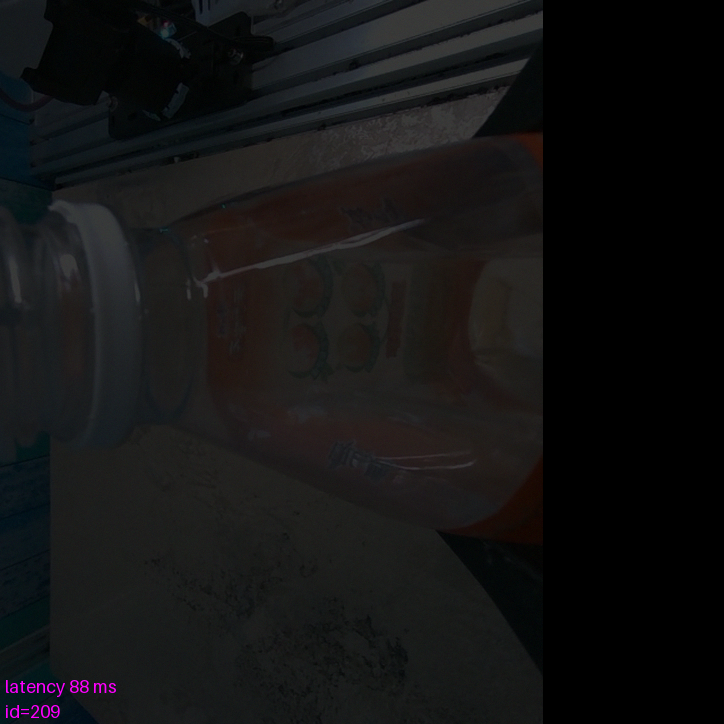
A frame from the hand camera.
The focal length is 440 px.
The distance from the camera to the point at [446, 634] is 299 millimeters.
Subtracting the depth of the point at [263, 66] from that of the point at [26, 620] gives 331 millimeters.
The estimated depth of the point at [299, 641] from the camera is 376 millimeters.
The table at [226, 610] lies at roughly 427 millimeters from the camera.
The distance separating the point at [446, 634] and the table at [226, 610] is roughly 215 millimeters.
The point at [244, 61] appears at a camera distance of 372 millimeters.
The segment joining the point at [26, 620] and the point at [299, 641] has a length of 557 millimeters.
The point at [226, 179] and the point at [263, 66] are 95 millimeters apart.
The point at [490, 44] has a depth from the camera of 266 millimeters.
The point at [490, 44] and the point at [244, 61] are 198 millimeters apart.
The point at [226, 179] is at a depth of 398 millimeters.
